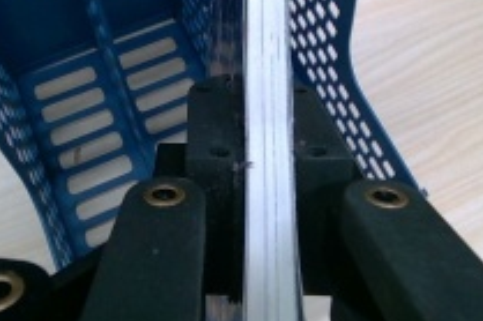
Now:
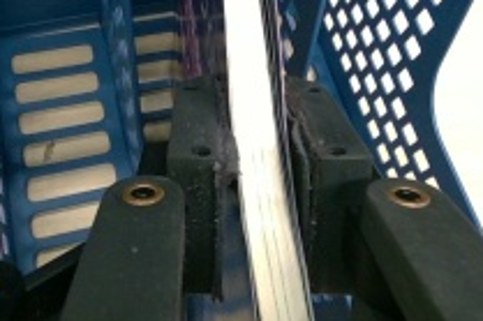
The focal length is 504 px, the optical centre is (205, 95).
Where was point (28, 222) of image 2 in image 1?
[73, 210]
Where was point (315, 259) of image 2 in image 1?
on the gripper
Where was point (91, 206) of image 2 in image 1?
[117, 189]
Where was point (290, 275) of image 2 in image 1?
moved
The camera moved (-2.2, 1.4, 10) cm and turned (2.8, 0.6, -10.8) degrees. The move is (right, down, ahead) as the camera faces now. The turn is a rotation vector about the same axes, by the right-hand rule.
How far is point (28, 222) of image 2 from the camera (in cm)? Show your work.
Match in image 1: (73, 210)
Lens distortion: small
With the camera's turn undone = (73, 210) rotated by (-2.8, -0.6, 10.8) degrees = (44, 209)
Disparity in x = 44 - 28 = 16 px
Pixels from centre = 44 - 205 = -161 px
Depth = (focal length * move right - pixels from centre * move ahead) / disparity = (504 * (-2.2) - (-161) * 10) / 16 = (-1108.8 - (-1610)) / 16 = 501.2 / 16 = 31.3 cm
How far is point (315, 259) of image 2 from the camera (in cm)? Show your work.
Match in image 1: it moves with the camera, so can't triangulate
Estimated depth ~ 8.2 cm
